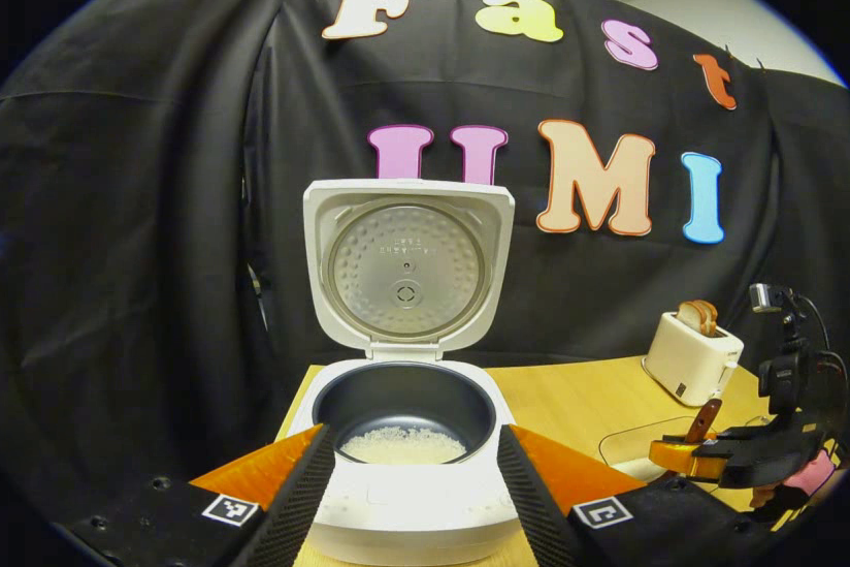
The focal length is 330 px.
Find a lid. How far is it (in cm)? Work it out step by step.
Pixel: (409, 238)
Edges: (308, 269), (503, 269)
Size in the image = 503 − 308 = 195 px
Actual size ≈ 22.7 cm
Depth = focal length × actual size ÷ size in the image = 330 × 22.7 ÷ 195 = 38.4 cm
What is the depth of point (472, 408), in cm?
37.1
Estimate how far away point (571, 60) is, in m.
0.545
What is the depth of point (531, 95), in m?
0.588
